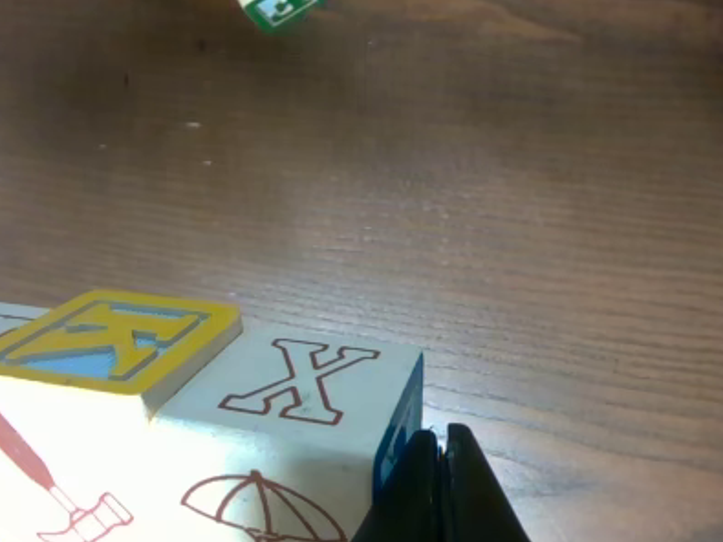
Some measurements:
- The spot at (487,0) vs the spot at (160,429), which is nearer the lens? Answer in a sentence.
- Of the spot at (487,0) and the spot at (160,429), the shallower in depth is the spot at (160,429).
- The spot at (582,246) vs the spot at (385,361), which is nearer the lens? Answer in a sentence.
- Of the spot at (582,246) and the spot at (385,361), the shallower in depth is the spot at (385,361).
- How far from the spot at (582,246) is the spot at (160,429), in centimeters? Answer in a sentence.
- In the real scene, the spot at (160,429) and the spot at (582,246) are separated by 19.5 cm, point to point.
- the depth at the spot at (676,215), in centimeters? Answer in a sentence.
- From the lens, the spot at (676,215) is about 22.6 cm away.
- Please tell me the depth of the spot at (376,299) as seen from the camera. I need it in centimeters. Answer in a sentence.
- Seen from the camera, the spot at (376,299) lies at a depth of 25.3 cm.
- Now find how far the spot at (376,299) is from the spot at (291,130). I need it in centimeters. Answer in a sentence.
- The vector from the spot at (291,130) to the spot at (376,299) has a length of 8.0 cm.
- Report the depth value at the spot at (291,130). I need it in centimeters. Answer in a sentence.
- The range from the camera to the spot at (291,130) is 25.7 cm.
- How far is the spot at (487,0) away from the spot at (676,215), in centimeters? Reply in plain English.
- Straight-line distance, the spot at (487,0) to the spot at (676,215): 11.7 cm.
